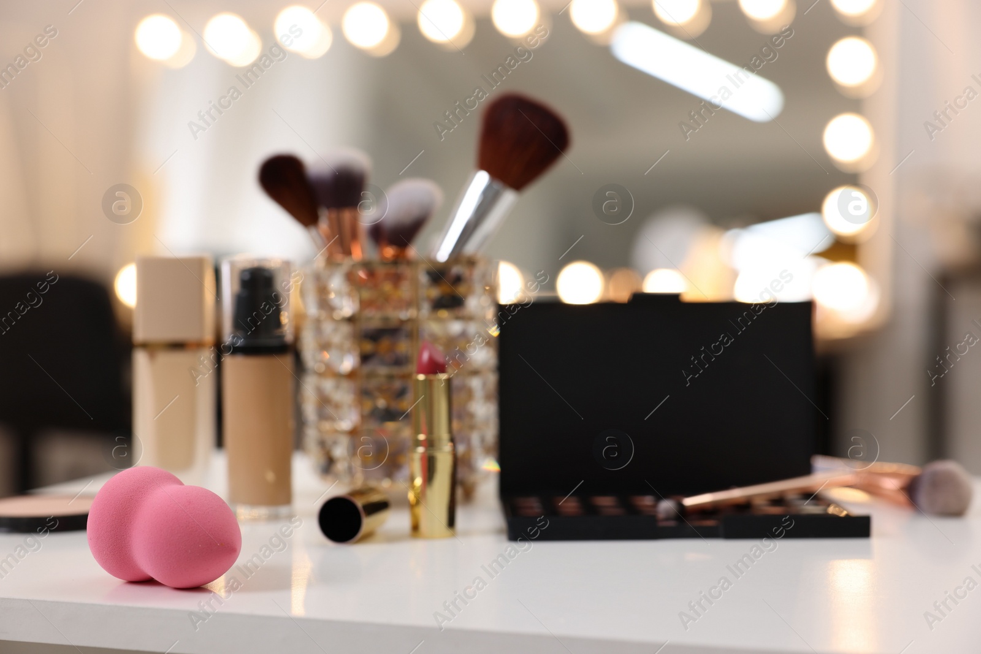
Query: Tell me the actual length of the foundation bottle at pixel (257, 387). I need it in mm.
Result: 107 mm
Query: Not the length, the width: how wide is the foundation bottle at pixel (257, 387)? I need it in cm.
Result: 2.9 cm
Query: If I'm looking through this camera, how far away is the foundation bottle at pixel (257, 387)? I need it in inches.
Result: 17.4 in
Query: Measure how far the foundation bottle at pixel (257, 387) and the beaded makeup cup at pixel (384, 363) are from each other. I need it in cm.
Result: 6.5 cm
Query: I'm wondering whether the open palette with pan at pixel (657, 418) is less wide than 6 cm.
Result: Nope
